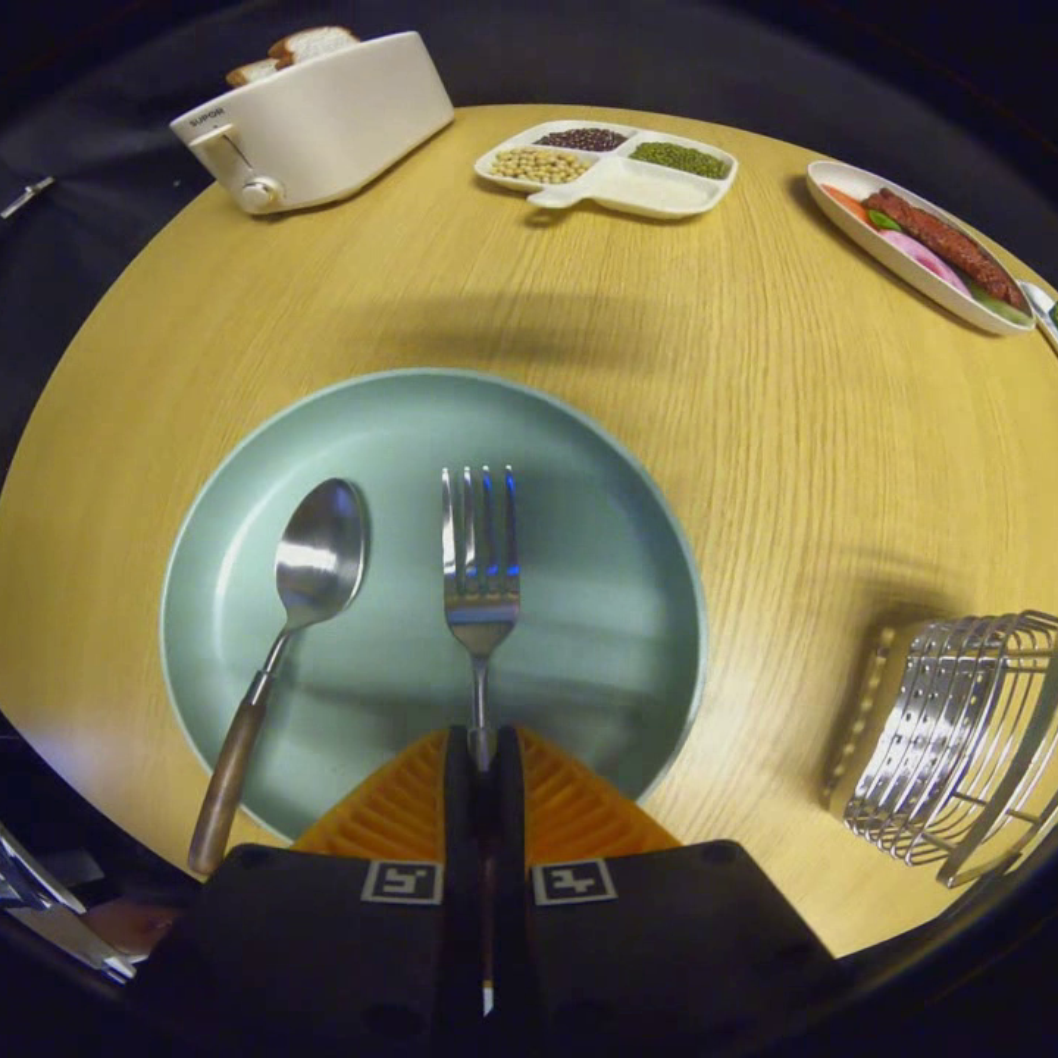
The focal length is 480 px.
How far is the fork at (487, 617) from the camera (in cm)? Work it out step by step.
Real span ~ 2.3 cm
Edges: (446, 619), (518, 616)
Span in pixels = sqrt((518 - 446)**2 + (619 - 616)**2) = 72 px
Distance = focal length * real span / span in pixels = 480 * 2.3 / 72 = 15.3 cm
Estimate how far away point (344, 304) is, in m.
0.21
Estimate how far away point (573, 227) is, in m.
0.20
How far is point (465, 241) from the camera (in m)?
0.21
